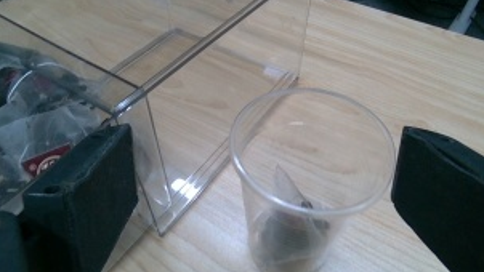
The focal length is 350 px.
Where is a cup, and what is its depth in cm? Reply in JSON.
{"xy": [310, 141], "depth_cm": 18.3}
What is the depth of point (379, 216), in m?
0.23
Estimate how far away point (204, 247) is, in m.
0.21
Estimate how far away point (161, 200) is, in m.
0.20
